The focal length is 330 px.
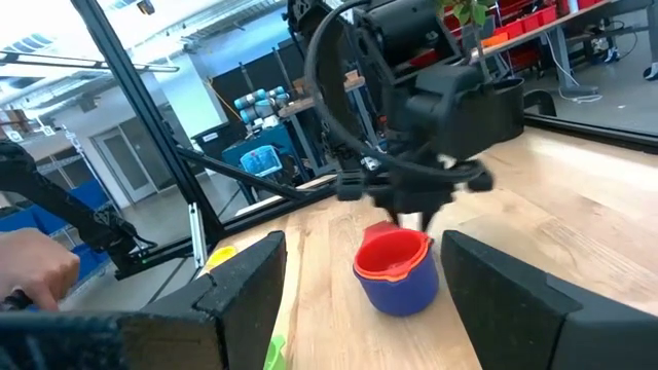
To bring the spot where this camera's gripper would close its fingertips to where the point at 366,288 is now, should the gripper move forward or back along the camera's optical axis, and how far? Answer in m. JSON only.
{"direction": "forward", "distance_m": 0.231}

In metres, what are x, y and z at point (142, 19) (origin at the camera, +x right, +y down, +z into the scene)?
(-2.305, -2.065, 4.027)

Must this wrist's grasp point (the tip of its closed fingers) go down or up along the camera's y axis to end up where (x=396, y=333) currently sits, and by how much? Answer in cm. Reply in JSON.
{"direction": "down", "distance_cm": 12.4}

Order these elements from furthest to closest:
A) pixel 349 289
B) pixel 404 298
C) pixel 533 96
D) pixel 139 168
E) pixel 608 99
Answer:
pixel 139 168 > pixel 608 99 > pixel 533 96 > pixel 349 289 > pixel 404 298

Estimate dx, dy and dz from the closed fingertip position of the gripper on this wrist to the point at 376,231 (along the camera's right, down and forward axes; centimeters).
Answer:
(4.3, 3.3, 27.9)

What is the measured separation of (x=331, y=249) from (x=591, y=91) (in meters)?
3.969

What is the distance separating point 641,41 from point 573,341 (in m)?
5.236

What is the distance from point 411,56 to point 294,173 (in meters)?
2.525

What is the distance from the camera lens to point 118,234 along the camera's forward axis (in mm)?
805

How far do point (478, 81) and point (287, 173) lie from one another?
254.0cm

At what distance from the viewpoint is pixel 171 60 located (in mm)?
4768

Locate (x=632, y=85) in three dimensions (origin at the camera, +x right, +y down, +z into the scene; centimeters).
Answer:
(279.1, -94.0, 303.8)

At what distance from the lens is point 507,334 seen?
7.2 centimetres

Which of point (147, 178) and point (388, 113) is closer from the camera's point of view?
point (388, 113)

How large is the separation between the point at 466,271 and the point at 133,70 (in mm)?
800

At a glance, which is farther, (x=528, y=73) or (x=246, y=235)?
(x=528, y=73)

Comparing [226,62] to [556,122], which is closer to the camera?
[556,122]

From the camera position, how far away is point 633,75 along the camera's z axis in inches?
128.72

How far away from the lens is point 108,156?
179.65 inches

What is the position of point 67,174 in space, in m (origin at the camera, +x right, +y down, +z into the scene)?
(-2.986, -0.151, 3.728)

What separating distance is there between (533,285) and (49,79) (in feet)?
18.539

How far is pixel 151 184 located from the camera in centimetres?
482.4

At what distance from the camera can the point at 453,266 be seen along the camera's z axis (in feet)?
0.314

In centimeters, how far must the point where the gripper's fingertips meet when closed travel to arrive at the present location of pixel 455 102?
20.3

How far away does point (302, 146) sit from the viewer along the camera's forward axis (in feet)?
9.522

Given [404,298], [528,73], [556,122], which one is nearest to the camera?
[404,298]

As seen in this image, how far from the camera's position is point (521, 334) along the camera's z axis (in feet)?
0.221
